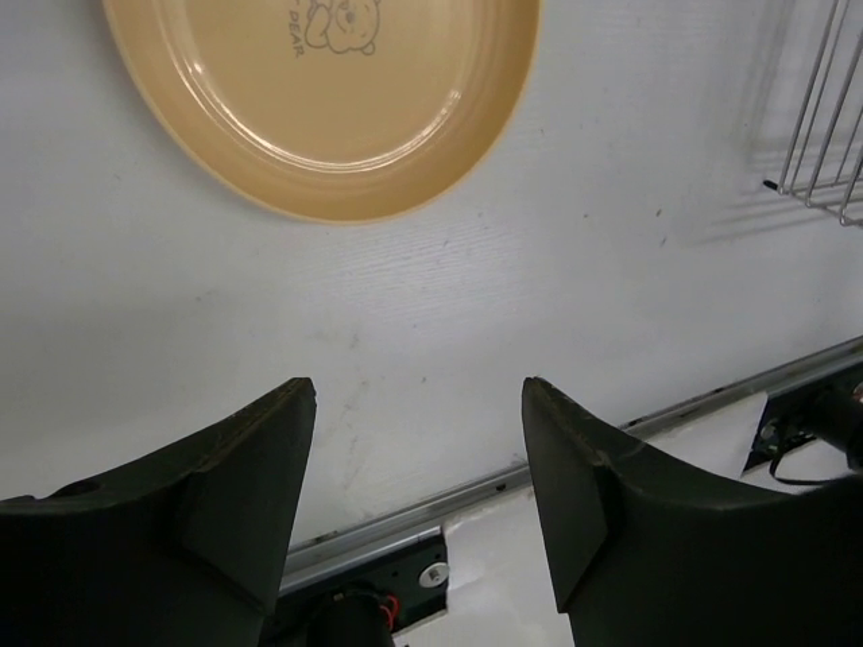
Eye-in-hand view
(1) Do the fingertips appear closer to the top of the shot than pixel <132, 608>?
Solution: yes
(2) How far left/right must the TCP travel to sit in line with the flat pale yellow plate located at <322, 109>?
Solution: left by 5.0 cm
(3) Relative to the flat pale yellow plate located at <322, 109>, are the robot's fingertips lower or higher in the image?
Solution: lower
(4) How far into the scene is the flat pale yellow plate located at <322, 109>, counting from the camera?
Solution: 26.3 cm
